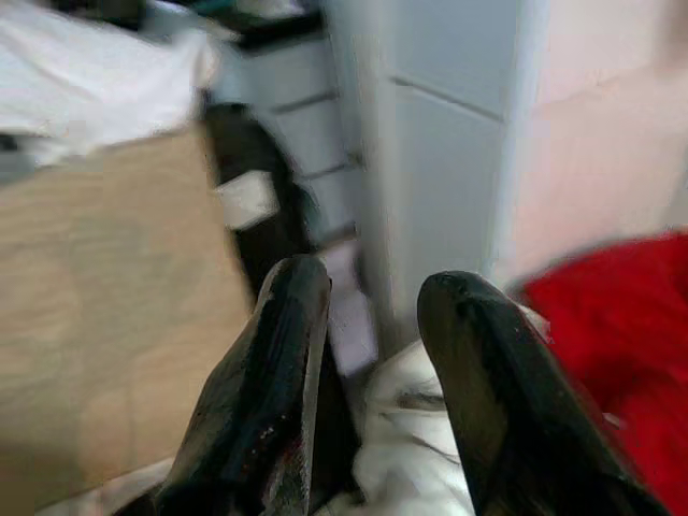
1. From this vantage point, how far off is the spot at pixel column 598, row 340?
26.2 centimetres
2. Looking at this photo, what's the depth of the spot at pixel column 8, row 108?
31.4 centimetres
3. Which is farther away in this picture, the spot at pixel column 482, row 133 or the spot at pixel column 43, row 56?
the spot at pixel column 43, row 56
4. Estimate depth: the spot at pixel column 57, row 73.
32.0 centimetres
